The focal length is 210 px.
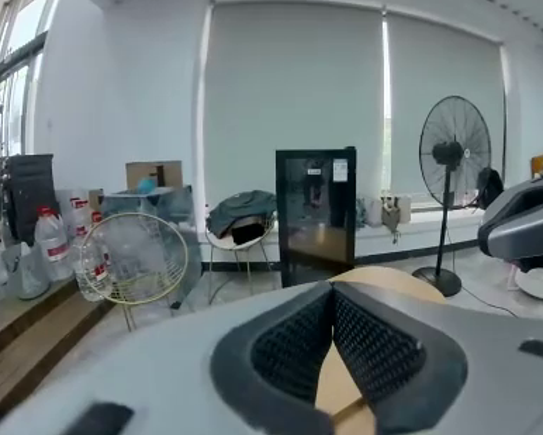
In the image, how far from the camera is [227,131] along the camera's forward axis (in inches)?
73.33

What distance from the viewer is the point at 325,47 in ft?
5.050

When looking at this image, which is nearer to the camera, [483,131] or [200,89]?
[483,131]

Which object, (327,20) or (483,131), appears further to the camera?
(327,20)

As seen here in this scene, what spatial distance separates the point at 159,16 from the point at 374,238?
2.981 metres

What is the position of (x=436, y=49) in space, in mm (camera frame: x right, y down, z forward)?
(1686, -1776, 1343)

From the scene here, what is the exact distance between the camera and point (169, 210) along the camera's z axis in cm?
149.6

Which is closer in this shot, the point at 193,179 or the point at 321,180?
the point at 321,180

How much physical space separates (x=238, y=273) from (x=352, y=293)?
78.39 inches

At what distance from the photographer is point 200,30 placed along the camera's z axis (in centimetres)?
152.4

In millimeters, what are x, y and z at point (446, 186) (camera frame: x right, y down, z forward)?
(1235, -182, 1163)

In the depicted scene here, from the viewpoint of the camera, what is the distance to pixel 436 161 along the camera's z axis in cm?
112.8

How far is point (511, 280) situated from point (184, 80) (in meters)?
3.188

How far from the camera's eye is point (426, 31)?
1296 mm

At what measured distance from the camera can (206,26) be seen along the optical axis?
1.579 meters

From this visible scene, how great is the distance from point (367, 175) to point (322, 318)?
6.544 ft

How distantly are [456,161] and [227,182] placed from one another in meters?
1.910

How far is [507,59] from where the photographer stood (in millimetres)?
1092

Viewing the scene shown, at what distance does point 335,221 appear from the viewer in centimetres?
101.1

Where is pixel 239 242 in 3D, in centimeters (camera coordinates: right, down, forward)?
(-21.7, 17.4, 149.6)

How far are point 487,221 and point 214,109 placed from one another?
6.890 feet
